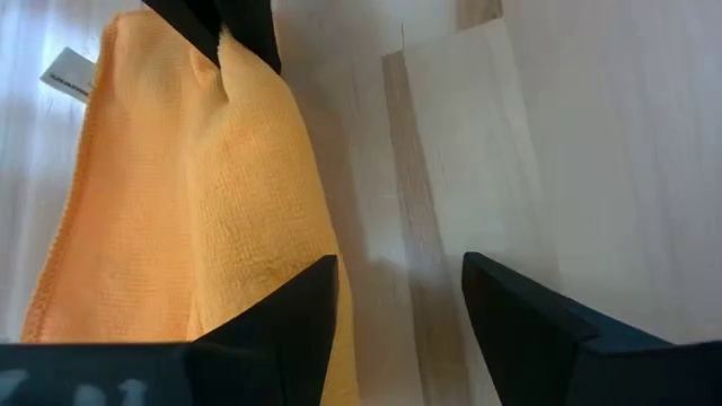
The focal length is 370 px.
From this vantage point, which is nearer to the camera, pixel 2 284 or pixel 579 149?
pixel 579 149

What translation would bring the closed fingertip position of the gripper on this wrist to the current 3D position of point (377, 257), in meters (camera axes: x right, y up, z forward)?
(-0.006, 0.002, 0.016)

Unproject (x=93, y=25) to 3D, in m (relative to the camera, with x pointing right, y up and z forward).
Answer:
(-0.166, 0.111, 0.221)

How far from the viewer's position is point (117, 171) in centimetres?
15.5

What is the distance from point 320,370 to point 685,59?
0.424ft

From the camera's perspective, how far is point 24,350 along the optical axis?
0.036m

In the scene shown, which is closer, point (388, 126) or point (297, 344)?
point (297, 344)

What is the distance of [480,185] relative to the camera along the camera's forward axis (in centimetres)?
11.7

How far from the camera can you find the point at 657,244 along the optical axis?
0.097 m

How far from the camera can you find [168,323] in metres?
0.138

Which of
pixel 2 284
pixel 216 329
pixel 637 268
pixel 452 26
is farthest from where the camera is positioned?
pixel 2 284

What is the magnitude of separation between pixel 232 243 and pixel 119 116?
0.320ft

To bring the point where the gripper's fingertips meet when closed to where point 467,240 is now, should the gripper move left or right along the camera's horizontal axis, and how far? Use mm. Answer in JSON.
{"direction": "right", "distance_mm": 23}

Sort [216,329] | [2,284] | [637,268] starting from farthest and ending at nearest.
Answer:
[2,284] > [637,268] > [216,329]

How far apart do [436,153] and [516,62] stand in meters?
0.040

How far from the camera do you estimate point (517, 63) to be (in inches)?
4.72

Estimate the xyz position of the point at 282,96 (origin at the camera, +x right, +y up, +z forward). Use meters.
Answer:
(-0.027, 0.036, 0.119)

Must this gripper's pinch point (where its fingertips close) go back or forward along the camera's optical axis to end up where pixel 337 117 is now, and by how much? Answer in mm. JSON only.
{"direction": "forward", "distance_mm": 33}

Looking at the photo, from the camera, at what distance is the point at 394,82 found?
13.5 cm

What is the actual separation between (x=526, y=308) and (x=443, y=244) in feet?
0.162

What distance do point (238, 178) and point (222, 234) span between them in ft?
0.057

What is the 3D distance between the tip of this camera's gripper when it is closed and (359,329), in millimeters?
29

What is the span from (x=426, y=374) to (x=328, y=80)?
114 millimetres

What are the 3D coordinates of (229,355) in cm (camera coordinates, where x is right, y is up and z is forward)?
(-1.5, -1.7, 4.1)

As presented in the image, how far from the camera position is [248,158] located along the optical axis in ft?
0.366

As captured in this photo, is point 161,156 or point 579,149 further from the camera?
point 161,156

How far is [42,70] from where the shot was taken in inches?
9.25
